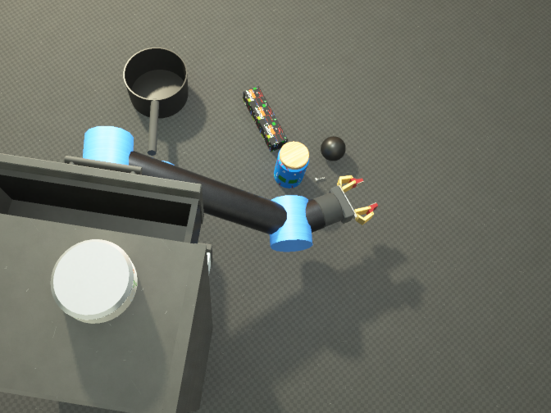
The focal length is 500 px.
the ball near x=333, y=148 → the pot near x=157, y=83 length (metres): 0.54
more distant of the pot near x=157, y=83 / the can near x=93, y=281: pot
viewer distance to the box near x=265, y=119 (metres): 1.37
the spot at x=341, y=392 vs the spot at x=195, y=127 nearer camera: spot at x=341, y=392
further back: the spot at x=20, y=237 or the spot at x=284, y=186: spot at x=284, y=186
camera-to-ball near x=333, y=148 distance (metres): 1.33
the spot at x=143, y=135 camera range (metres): 1.36
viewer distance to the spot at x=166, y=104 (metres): 1.33
